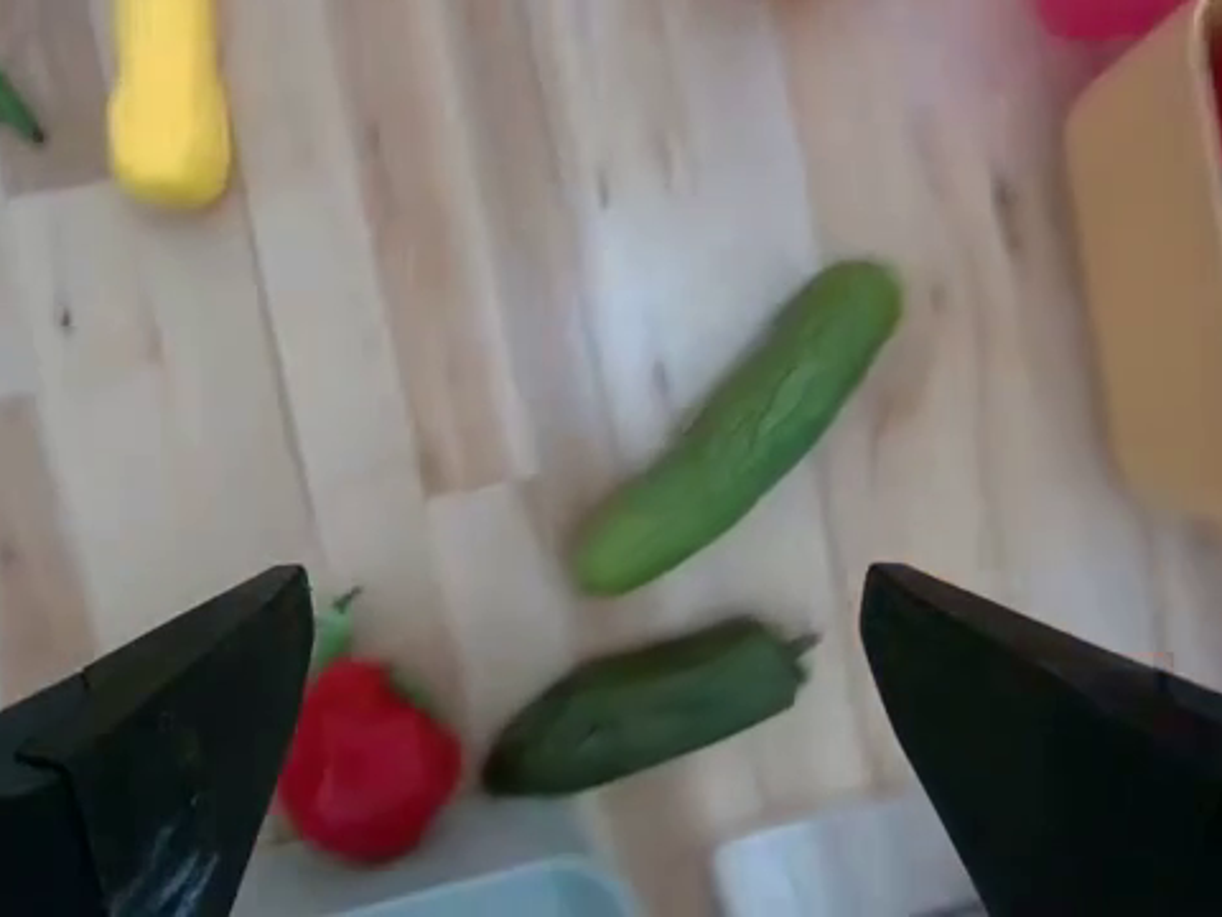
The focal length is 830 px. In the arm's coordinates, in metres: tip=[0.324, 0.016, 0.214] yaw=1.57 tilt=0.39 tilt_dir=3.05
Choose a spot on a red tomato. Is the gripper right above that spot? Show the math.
Red tomato: at (365, 760)
Where the gripper would land: (522, 526)
Offset right in the picture ≈ -0.053 m
Offset up in the picture ≈ -0.073 m
Picture right, in the arm's axes = (cos(yaw), sin(yaw)) = (cos(1.57), sin(1.57)) = (0.001, 1.000)
Picture up, in the arm's axes = (-sin(yaw), cos(yaw)) = (-1.000, 0.001)
Move = offset right × picture right + offset up × picture up = -0.053 × (0.001, 1.000) + (-0.073) × (-1.000, 0.001) = (0.073, -0.053) m
New position = tip + move = (0.324, 0.016) + (0.073, -0.053) = (0.397, -0.037) m
Length of the move = √(0.073² + (-0.053)²) = 0.090 m
Lined up (within 0.02 m)? 0.090 ≥ 0.02, so no
